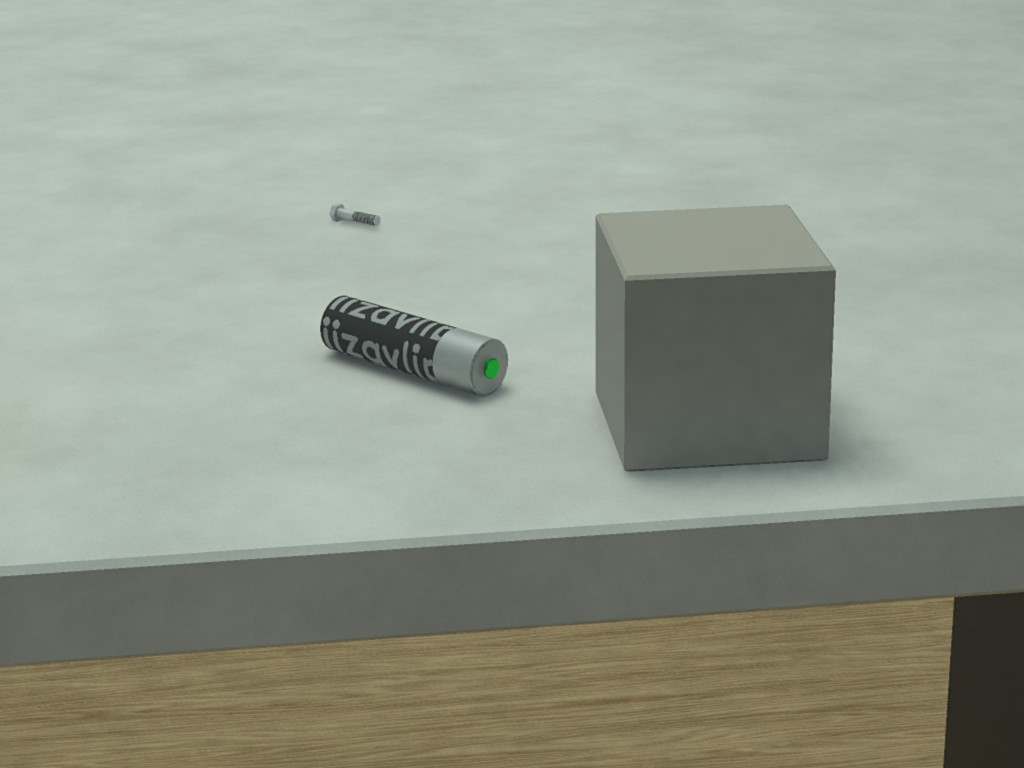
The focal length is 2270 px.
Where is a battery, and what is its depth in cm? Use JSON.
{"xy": [414, 345], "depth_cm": 70.6}
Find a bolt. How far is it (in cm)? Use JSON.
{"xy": [352, 215], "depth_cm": 86.2}
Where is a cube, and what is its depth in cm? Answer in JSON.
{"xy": [713, 337], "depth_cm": 63.3}
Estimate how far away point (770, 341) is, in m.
0.635
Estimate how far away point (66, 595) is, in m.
0.600
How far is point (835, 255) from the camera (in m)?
0.821
